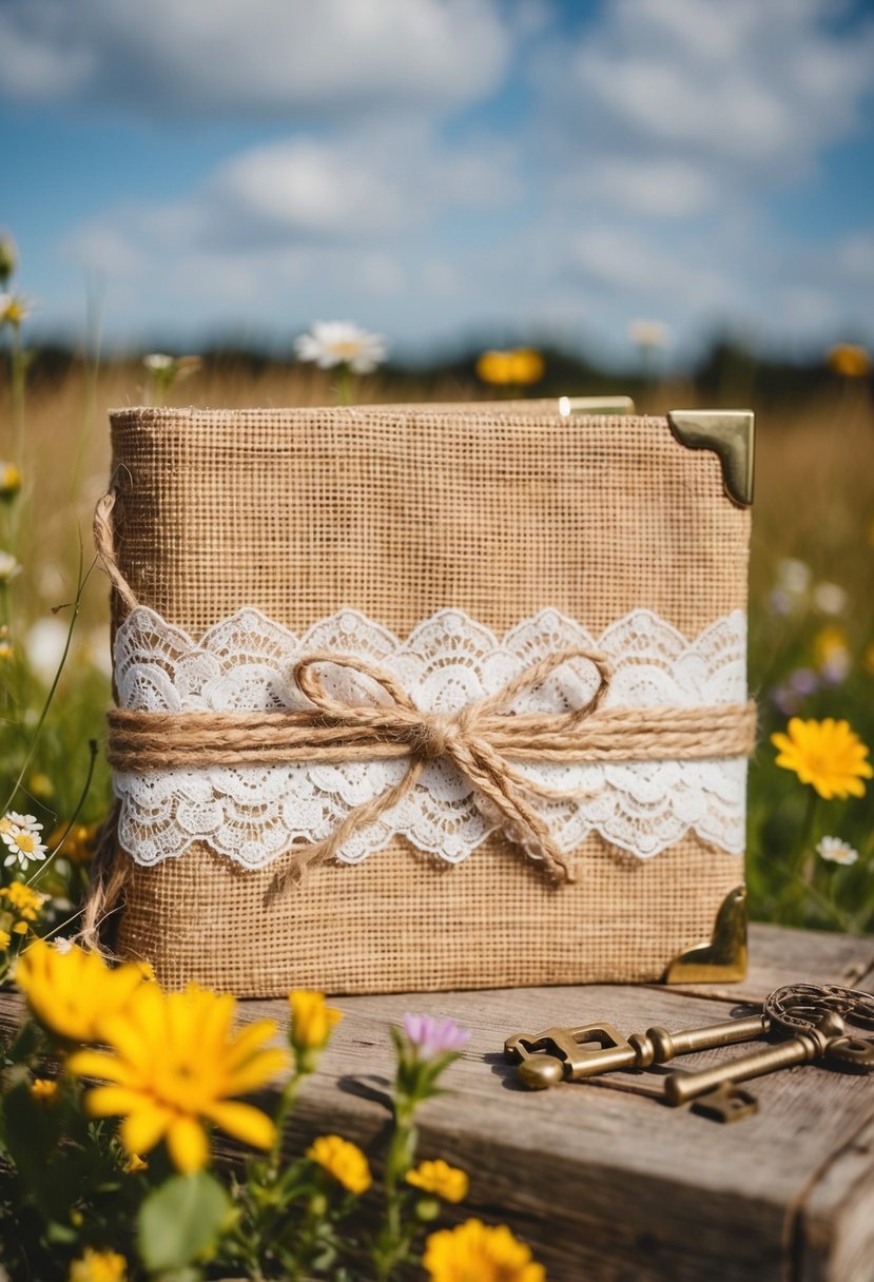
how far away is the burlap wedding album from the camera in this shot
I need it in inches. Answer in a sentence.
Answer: Its depth is about 20.6 inches.
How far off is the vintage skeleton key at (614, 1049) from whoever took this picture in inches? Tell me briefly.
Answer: 18.7 inches.
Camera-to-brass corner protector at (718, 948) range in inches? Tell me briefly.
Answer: Estimated at 21.7 inches.
